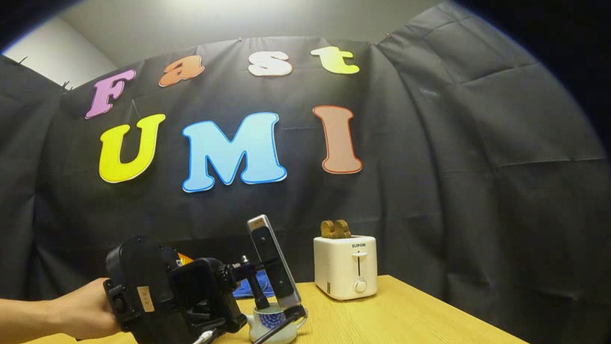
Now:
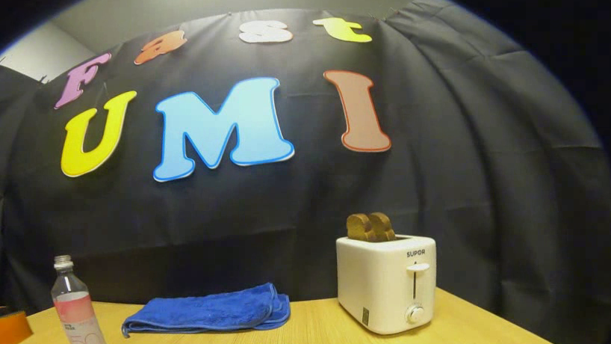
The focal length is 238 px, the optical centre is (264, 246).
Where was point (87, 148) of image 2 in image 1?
[124, 159]
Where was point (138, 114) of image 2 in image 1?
[168, 136]
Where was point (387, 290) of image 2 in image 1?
[340, 269]
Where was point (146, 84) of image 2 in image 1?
[172, 108]
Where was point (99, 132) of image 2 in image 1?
[135, 147]
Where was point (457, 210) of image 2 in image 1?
[412, 218]
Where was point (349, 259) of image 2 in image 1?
[320, 251]
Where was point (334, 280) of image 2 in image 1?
[312, 268]
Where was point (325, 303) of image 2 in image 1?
[306, 285]
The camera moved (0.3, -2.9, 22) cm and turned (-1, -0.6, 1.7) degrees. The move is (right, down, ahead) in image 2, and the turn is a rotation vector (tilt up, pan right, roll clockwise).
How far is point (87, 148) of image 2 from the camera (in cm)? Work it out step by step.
In image 1: (124, 159)
Lens distortion: too large to triangulate
Depth ≈ 52.1 cm
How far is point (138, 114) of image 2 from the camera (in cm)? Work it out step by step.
In image 1: (168, 136)
Lens distortion: too large to triangulate
Depth ≈ 53.3 cm
